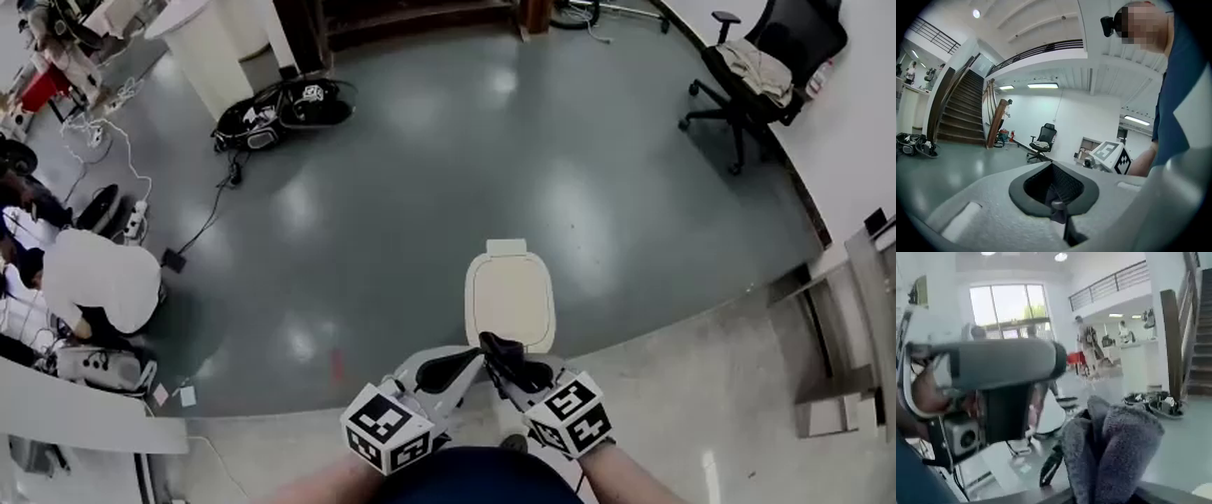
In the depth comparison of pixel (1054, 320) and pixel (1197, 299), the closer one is pixel (1197, 299).
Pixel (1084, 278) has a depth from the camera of 693 centimetres.
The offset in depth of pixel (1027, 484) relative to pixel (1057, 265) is -626 centimetres.
